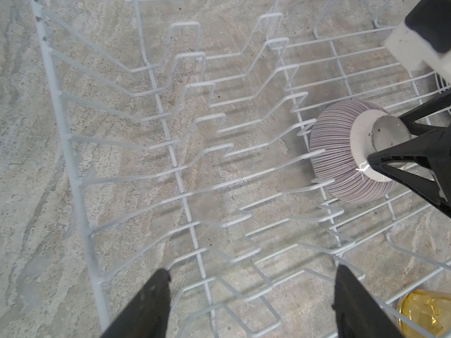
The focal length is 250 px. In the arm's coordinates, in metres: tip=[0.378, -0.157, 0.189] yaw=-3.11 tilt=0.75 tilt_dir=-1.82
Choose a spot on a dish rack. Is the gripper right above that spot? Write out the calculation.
Dish rack: pixel (190, 102)
Where the gripper would land: (201, 234)
Error right in the picture ≈ -0.019 m
Error up in the picture ≈ 0.132 m
Picture right, in the arm's axes = (cos(yaw), sin(yaw)) = (cos(-3.11), sin(-3.11)) = (-1.000, -0.032)
Picture up, in the arm's axes = (-sin(yaw), cos(yaw)) = (0.032, -1.000)
Move = error right * picture right + error up * picture up = -0.019 * (-1.000, -0.032) + 0.132 * (0.032, -1.000) = (0.023, -0.131) m
New position = tip + move = (0.378, -0.157) + (0.023, -0.131) = (0.401, -0.288) m
Length of the move = sqrt(0.023^2 + (-0.131)^2) = 0.133 m
Lined up (within 0.02 m)? 0.133 >= 0.02, so no
